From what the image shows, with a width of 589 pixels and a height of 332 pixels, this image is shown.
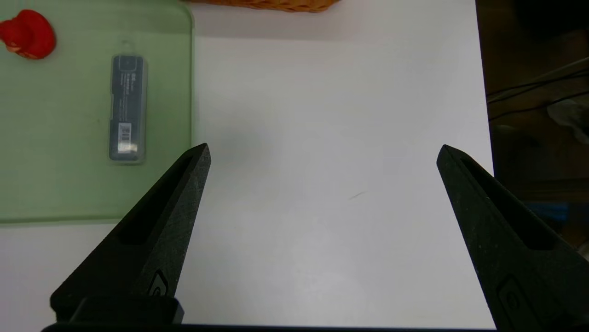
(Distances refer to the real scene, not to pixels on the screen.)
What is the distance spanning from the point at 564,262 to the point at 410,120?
14.22 inches

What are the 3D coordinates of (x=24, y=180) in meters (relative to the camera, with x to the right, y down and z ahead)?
(-0.298, 0.014, 0.323)

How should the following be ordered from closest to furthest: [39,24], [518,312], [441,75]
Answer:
1. [518,312]
2. [39,24]
3. [441,75]

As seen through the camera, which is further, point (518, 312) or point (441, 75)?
point (441, 75)

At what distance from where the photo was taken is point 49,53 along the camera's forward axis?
1.107ft

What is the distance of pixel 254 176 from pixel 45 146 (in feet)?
0.765

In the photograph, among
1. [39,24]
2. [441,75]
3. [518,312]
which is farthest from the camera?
[441,75]

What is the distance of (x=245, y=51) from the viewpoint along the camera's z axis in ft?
1.256

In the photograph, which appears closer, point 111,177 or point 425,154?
point 111,177

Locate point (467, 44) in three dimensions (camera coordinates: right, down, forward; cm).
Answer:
(25.2, -18.2, 43.7)

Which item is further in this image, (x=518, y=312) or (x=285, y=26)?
(x=285, y=26)

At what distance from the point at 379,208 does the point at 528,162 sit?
1.269m

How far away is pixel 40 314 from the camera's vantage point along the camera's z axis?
1.026 ft

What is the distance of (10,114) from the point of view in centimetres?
32.8

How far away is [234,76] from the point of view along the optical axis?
37.6 centimetres

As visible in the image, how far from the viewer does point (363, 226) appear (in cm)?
37.8

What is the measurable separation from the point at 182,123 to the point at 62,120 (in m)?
0.132

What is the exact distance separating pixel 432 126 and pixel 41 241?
0.491m

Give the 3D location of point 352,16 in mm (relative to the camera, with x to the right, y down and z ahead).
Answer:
(77, -210, 413)

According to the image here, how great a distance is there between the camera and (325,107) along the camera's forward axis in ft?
1.277

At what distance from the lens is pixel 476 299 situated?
0.391m

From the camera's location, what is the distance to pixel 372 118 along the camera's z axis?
15.66 inches

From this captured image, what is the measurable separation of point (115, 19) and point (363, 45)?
0.316m
